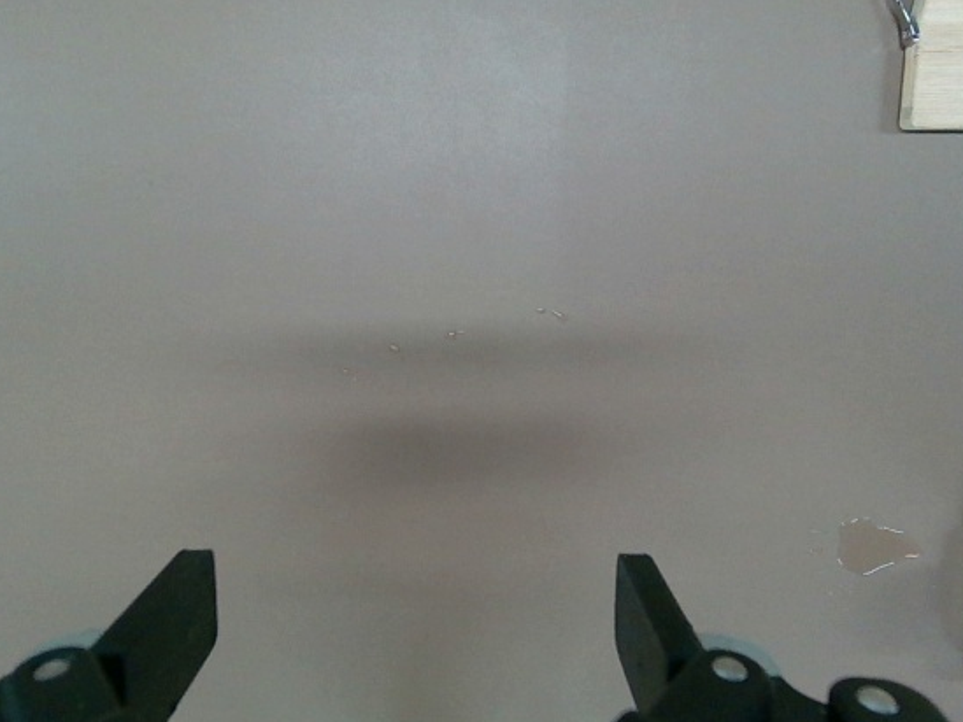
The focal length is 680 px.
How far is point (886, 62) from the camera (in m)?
0.50
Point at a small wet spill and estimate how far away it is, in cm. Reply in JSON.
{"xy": [870, 549], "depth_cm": 56.4}
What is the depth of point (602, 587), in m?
0.57
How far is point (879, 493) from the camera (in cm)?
55.6
